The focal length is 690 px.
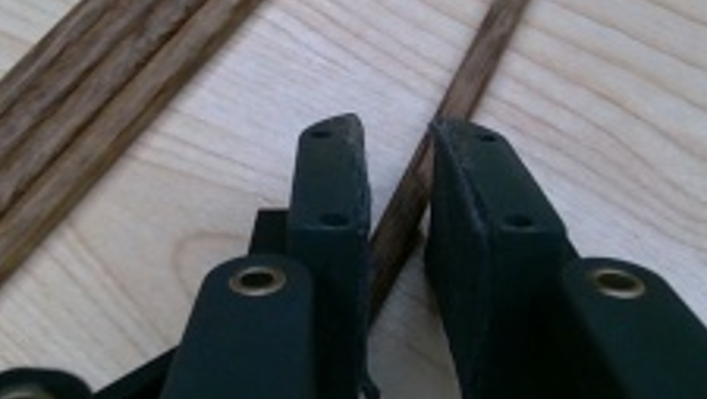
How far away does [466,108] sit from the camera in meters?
0.123

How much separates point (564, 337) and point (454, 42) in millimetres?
77

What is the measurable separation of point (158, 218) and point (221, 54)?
34 millimetres

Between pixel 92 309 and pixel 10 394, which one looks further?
pixel 92 309

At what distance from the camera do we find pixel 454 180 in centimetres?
8.5

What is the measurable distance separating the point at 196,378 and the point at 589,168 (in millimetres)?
85

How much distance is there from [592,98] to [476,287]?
0.215ft

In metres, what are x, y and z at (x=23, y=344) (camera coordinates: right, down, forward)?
(-0.050, 0.022, 0.104)

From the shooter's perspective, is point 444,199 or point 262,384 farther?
point 444,199

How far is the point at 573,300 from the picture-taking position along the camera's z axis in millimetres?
67

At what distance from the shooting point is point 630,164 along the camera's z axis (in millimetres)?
120

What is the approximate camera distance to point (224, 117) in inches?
4.79

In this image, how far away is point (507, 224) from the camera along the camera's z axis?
0.242 ft

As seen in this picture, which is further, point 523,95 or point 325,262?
point 523,95

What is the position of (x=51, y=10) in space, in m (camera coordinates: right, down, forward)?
(-0.060, -0.037, 0.131)

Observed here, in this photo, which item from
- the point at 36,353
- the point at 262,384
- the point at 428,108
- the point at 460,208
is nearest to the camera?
the point at 262,384

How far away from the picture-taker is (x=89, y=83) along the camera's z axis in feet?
0.388

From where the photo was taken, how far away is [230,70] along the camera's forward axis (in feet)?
0.412

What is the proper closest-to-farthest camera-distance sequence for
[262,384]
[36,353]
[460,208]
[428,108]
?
[262,384] → [460,208] → [36,353] → [428,108]

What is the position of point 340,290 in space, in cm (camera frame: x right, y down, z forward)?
(-0.1, 1.0, 7.5)

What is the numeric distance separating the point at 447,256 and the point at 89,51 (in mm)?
77

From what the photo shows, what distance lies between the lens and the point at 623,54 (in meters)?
0.130

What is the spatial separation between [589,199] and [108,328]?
0.081 metres
